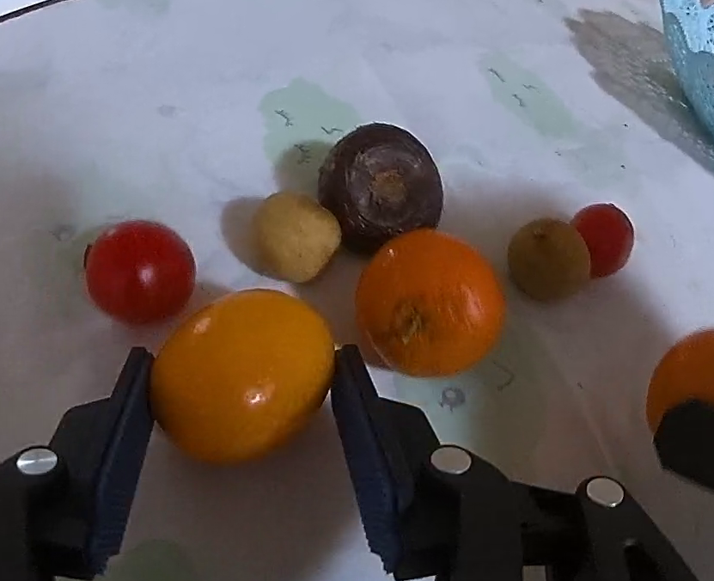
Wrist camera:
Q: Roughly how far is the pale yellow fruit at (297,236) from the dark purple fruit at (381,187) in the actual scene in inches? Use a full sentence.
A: The 3D distance between the pale yellow fruit at (297,236) and the dark purple fruit at (381,187) comes to 1.3 inches.
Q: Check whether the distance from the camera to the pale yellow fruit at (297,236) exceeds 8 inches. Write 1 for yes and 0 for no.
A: 0
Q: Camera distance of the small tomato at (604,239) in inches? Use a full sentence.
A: Relative to the camera, the small tomato at (604,239) sits at a depth of 6.8 inches.
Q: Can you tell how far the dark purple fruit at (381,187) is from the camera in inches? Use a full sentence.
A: The camera is separated from the dark purple fruit at (381,187) by 6.3 inches.
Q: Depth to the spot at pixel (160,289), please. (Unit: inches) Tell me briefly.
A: The spot at pixel (160,289) sits 5.1 inches from the camera.
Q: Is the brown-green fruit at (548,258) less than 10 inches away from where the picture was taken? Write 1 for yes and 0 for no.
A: 1
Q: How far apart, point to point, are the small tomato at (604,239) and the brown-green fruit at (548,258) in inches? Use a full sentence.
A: The vector from the small tomato at (604,239) to the brown-green fruit at (548,258) has a length of 1.1 inches.
